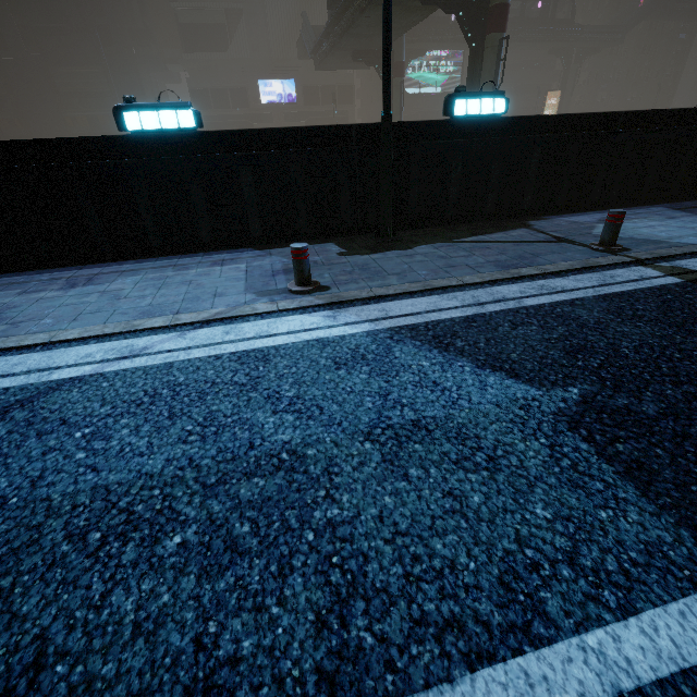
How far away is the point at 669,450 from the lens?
218cm

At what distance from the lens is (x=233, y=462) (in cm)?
226

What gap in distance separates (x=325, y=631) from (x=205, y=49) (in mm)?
65532

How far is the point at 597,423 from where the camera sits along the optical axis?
2.40 m

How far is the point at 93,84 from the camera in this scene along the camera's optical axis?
46.1 meters

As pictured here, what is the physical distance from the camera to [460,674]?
52.0 inches

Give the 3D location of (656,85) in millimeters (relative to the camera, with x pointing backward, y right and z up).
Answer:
(-58625, 51755, 44244)

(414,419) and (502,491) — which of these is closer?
(502,491)

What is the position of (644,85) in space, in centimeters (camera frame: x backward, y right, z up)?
(-5947, 5046, 4488)

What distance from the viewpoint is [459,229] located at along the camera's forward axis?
745 cm

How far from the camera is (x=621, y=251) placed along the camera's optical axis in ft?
18.5

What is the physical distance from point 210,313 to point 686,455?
4.44 m

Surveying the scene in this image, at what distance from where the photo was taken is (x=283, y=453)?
230 cm

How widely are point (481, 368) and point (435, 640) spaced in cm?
206

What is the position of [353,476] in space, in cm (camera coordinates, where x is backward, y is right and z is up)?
(-212, 3, -78)

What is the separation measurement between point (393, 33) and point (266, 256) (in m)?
28.2

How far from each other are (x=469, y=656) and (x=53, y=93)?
68.2 meters

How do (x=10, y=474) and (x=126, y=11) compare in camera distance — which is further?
(x=126, y=11)

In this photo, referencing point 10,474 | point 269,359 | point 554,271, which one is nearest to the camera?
point 10,474

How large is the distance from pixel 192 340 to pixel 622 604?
12.5ft

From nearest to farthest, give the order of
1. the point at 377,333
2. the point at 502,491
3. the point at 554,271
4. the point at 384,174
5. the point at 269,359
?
the point at 502,491 → the point at 269,359 → the point at 377,333 → the point at 554,271 → the point at 384,174

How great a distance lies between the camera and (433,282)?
4.77 meters

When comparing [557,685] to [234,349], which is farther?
[234,349]
